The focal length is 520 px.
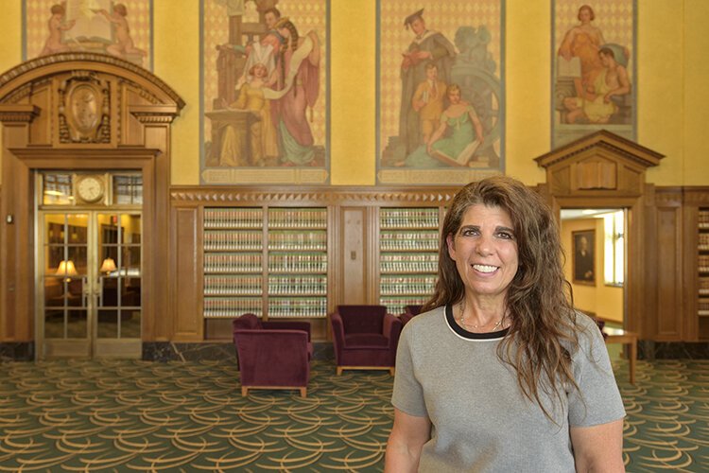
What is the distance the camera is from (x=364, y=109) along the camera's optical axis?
8992mm

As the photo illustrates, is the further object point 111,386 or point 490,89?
point 490,89

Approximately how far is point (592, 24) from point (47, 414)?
1003cm

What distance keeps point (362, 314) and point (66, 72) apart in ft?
20.8

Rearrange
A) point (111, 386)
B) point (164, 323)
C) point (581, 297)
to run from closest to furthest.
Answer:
point (111, 386) → point (164, 323) → point (581, 297)

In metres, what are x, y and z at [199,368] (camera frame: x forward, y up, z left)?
(8.17, -2.08, 2.44)

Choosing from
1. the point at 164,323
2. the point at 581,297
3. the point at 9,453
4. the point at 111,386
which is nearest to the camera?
the point at 9,453

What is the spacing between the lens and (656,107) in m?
9.02

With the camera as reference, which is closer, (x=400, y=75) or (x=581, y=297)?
(x=400, y=75)

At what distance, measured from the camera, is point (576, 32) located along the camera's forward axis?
9.01 metres

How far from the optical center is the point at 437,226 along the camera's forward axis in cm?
905

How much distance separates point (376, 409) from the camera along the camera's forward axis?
609 cm

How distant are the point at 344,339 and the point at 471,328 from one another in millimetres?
6501

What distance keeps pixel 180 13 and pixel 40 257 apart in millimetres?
4823

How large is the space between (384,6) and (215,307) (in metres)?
5.97

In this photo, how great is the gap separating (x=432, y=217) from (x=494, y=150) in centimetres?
157

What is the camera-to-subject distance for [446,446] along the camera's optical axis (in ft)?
4.76

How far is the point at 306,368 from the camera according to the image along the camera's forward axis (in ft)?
21.4

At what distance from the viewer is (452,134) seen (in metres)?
8.98

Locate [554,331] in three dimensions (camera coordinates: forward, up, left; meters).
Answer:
(1.41, -0.26, -0.54)

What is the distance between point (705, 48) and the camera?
8.95 m

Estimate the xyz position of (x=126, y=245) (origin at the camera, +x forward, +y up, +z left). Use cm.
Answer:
(895, -16, 395)
